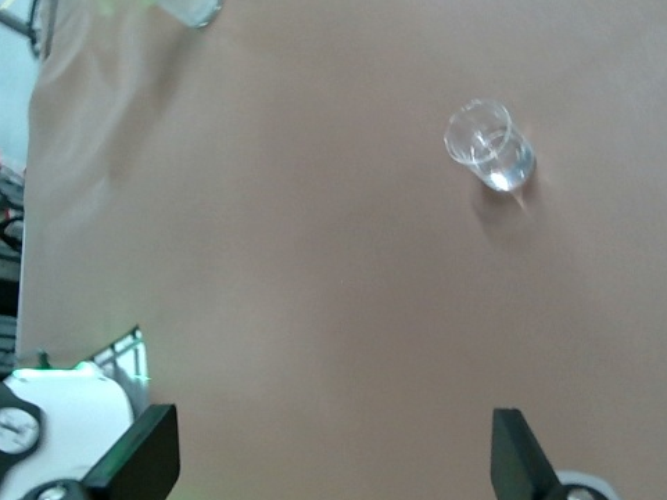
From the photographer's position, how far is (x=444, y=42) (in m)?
0.47

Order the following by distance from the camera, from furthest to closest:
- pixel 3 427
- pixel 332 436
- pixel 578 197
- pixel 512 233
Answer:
pixel 3 427 > pixel 332 436 > pixel 512 233 > pixel 578 197

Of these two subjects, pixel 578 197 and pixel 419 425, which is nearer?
pixel 578 197

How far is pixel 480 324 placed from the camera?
0.39 meters

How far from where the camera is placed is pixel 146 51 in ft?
2.67

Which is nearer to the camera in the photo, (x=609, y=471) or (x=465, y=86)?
(x=609, y=471)

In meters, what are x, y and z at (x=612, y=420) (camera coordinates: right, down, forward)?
(0.171, 0.105, 0.320)

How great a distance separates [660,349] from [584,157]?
14.1 centimetres

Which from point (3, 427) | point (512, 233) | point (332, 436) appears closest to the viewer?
point (512, 233)

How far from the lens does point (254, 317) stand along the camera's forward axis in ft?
1.73

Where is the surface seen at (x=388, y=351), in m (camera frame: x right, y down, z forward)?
(0.045, 0.080, 0.428)

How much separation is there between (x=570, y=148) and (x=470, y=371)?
17.8cm

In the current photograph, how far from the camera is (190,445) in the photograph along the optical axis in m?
0.54

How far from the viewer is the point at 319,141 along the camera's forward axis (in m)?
0.54

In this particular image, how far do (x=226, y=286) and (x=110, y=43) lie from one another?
561 mm

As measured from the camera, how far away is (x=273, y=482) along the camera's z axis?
46.4 cm

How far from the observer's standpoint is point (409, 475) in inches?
15.39

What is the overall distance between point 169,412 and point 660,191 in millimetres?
326

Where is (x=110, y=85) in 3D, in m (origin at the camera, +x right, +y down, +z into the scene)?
(-0.346, -0.258, 0.849)

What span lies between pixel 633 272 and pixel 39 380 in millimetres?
566

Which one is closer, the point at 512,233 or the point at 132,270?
the point at 512,233

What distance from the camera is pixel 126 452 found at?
12.8 centimetres

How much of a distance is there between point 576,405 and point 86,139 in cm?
78.5
